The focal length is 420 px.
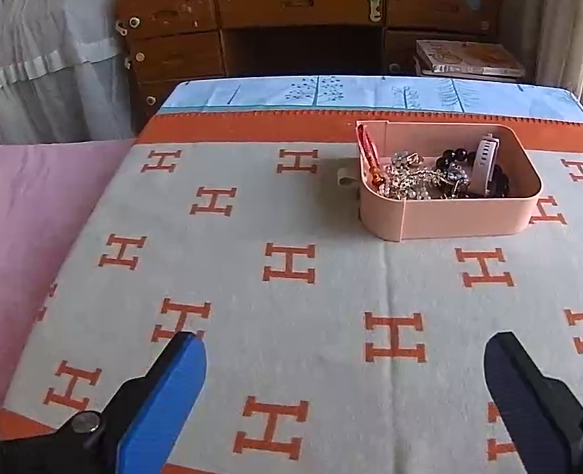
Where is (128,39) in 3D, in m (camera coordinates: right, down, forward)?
(-0.560, -0.634, 1.214)

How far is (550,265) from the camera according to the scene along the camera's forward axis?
0.337 m

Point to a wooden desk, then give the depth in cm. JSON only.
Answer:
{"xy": [309, 0], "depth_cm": 107.4}

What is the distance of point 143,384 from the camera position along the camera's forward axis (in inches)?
3.64

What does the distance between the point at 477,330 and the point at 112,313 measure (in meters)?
0.311

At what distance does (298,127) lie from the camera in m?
0.527

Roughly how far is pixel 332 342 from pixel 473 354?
0.357 feet

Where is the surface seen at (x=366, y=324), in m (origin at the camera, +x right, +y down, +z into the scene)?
(0.058, 0.069, 0.324)

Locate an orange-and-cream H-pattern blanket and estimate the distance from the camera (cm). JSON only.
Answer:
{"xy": [357, 266], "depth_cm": 36.4}

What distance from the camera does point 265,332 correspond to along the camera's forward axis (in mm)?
327

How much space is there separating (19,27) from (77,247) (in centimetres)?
123.6

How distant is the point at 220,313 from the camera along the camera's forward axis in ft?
1.130

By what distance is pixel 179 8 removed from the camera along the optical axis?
112.6cm

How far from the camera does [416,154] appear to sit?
17.82 inches

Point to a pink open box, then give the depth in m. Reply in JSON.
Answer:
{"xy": [446, 215], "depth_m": 0.355}

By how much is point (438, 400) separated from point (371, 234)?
0.171 metres

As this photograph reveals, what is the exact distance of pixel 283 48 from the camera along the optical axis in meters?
1.325

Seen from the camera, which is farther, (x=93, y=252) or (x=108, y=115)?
(x=108, y=115)

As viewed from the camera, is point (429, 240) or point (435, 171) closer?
point (429, 240)

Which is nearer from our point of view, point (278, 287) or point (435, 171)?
point (278, 287)

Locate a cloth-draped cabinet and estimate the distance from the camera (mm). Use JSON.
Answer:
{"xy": [16, 27], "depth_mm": 1105}
